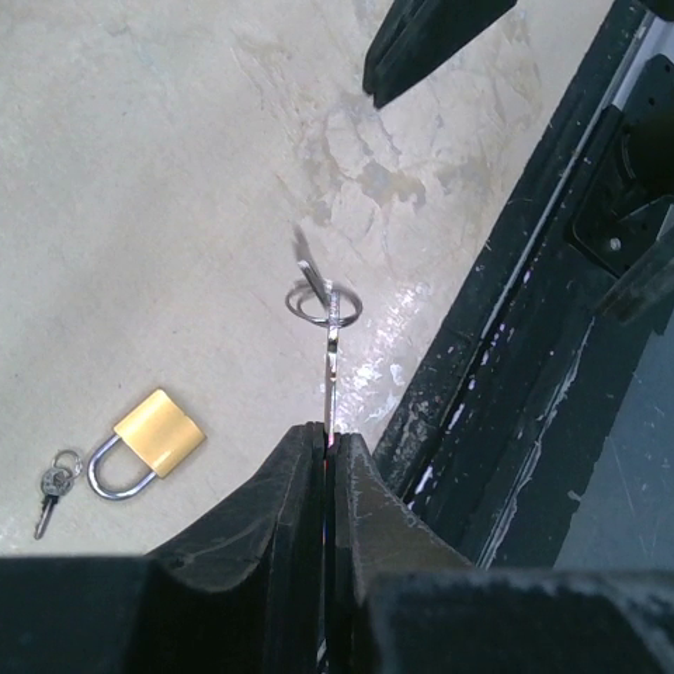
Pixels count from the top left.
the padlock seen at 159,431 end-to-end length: 0.06 metres
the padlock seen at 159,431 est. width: 0.04 metres
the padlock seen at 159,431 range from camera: 0.31 metres
